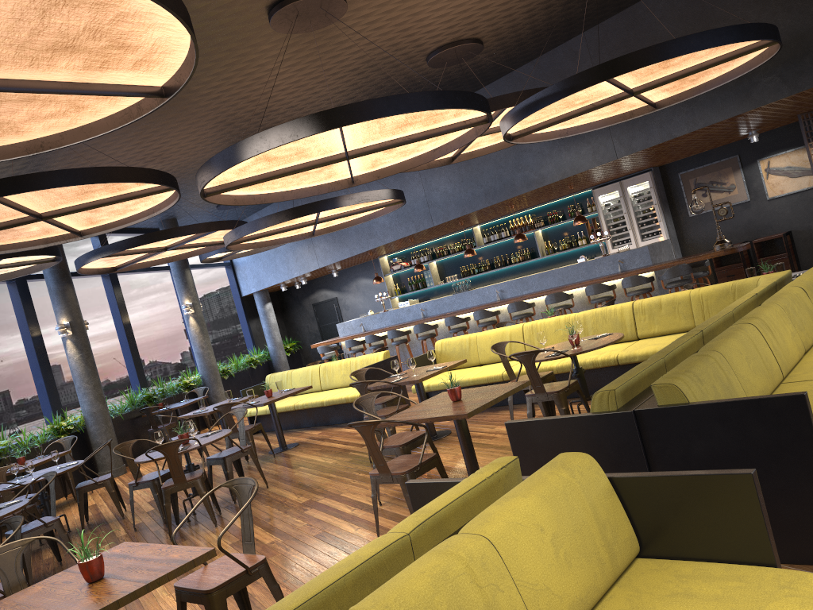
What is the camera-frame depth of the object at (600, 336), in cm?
697.6
